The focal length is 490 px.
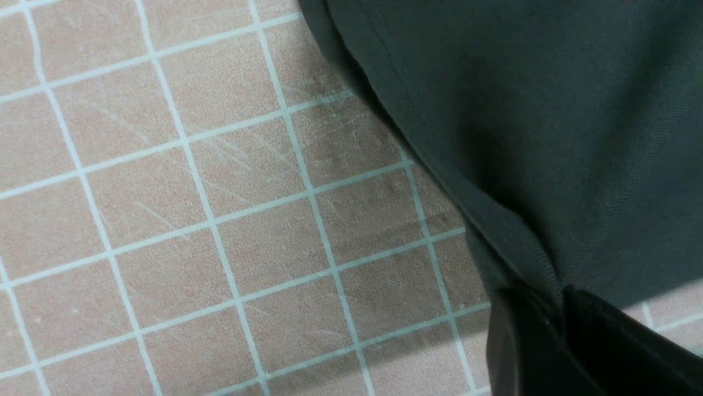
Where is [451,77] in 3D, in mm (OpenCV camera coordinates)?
(47, -60, 236)

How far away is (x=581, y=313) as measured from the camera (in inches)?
4.03

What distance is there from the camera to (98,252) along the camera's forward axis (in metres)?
0.231

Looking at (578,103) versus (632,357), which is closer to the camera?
(632,357)

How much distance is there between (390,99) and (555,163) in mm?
83

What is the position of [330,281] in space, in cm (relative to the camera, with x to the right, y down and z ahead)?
(-1.1, 3.8, 24.2)

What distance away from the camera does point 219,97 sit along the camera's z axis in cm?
23.1

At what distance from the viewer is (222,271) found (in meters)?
0.237

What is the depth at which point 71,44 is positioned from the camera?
0.732 feet

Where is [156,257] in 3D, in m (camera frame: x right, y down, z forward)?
(-0.092, 0.025, 0.234)

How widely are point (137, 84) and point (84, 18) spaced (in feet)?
0.118

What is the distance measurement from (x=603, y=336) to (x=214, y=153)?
18.4 centimetres

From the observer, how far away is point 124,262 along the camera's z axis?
23.3 cm

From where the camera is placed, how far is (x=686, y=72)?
9.23 inches

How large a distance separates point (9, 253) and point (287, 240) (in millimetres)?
127

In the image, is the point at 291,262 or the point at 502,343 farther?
the point at 291,262

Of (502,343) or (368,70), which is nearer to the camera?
(502,343)

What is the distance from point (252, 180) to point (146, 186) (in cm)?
4.9

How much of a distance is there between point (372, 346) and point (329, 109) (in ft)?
0.386

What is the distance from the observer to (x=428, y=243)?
0.244 m

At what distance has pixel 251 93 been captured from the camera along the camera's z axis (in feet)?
0.760
